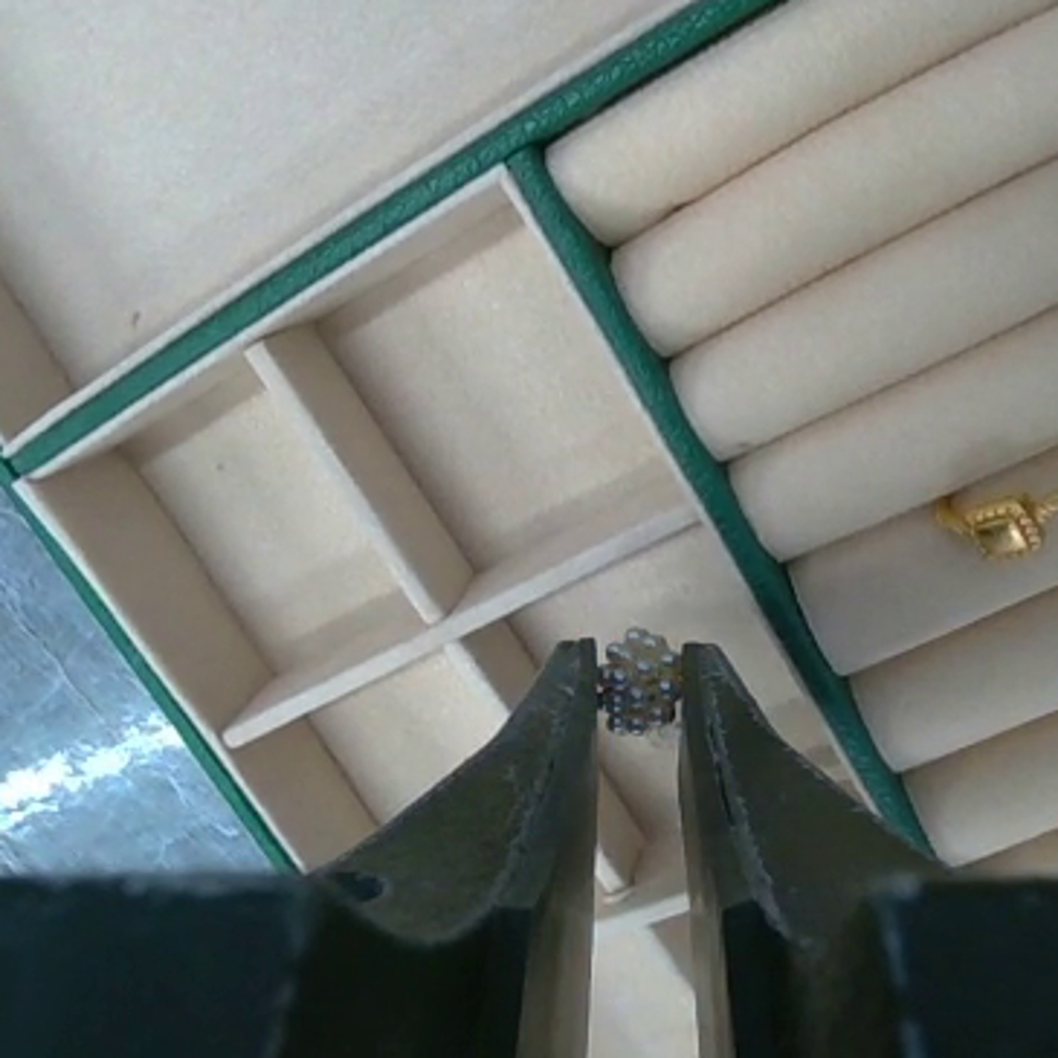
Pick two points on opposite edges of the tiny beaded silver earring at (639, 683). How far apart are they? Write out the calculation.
Real size ≈ 1.4 cm
Endpoints: (639, 630), (639, 734)
Size in pixels = 734 - 630 = 104 px
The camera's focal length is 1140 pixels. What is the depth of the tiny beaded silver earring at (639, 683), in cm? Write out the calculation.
Depth = focal length × real size / size in pixels = 1140 × 1.4 / 104 = 15.3 cm
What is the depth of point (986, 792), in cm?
15.0
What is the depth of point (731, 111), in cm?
12.8
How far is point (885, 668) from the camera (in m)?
0.148
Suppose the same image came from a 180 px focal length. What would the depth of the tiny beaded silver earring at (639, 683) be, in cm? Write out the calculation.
Depth = focal length × real size / size in pixels = 180 × 1.4 / 104 = 2.4 cm
